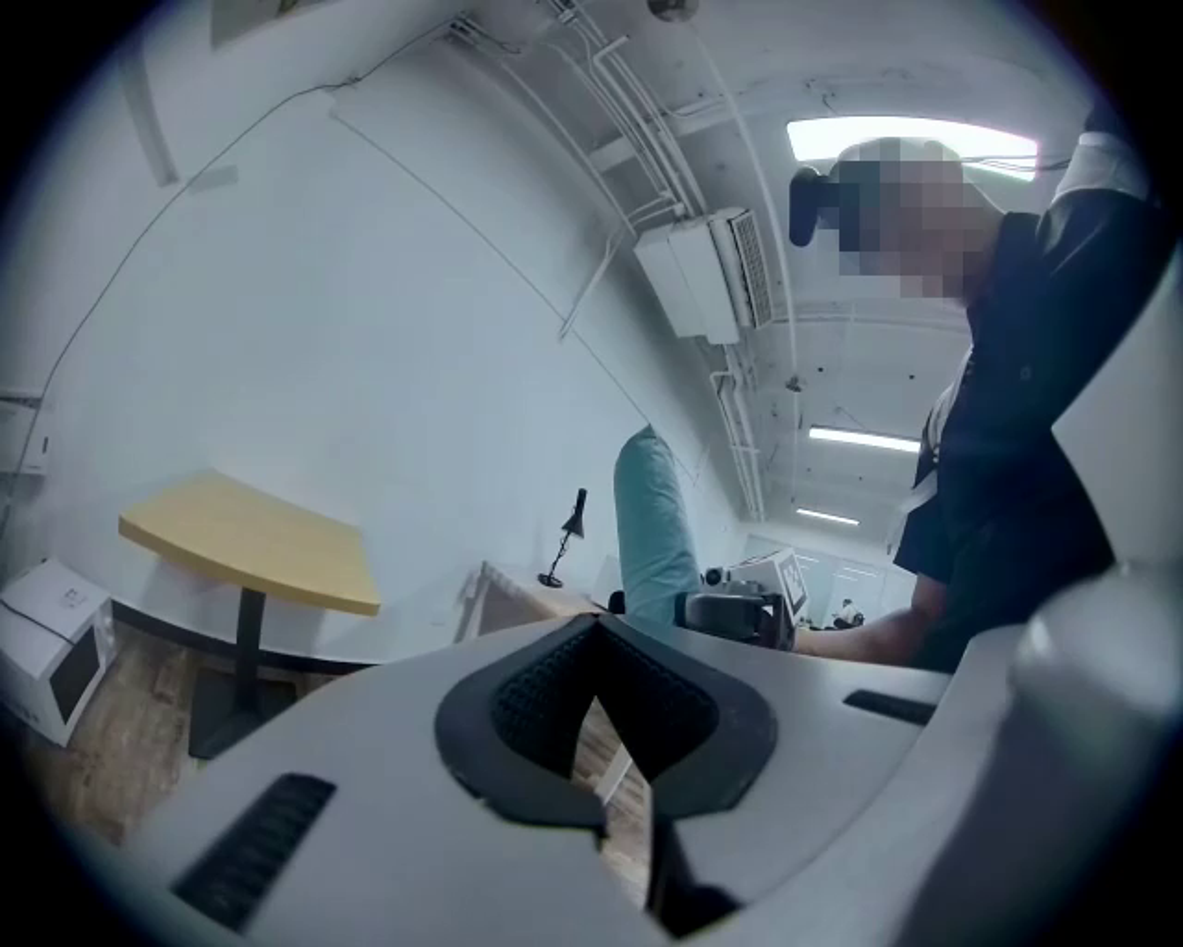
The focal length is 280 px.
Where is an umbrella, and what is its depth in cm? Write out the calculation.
Location: (655, 526)
Edge pixels: (618, 532), (688, 523)
Apparent span = sqrt((688 - 618)**2 + (532 - 523)**2) = 71 px
True span ~ 5.9 cm
Depth = focal length * true span / apparent span = 280 * 5.9 / 71 = 23.3 cm
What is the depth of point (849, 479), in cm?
432.6
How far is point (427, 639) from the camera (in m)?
1.18
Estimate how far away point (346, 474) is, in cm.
86.4
